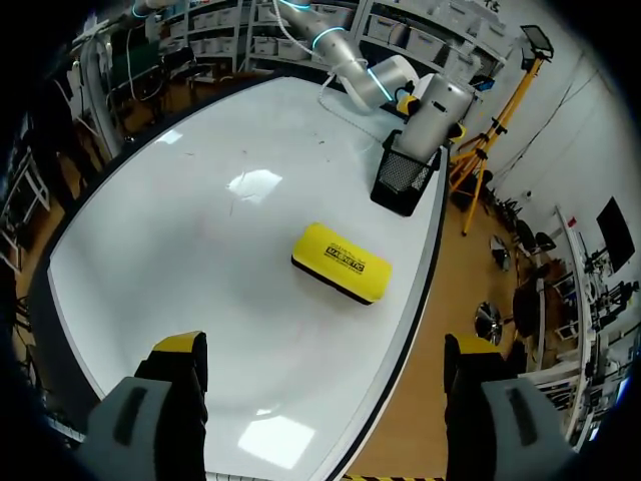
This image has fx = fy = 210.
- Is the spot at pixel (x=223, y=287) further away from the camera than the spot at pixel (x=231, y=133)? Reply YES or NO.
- NO
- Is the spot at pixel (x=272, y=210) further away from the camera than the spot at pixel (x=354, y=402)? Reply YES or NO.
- YES
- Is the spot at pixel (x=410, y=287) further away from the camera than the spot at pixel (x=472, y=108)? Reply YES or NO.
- NO
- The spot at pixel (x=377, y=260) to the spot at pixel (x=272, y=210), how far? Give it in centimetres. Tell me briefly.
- 14.8 cm or so.
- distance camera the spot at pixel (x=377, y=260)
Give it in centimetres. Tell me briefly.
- Estimated at 23.5 cm.
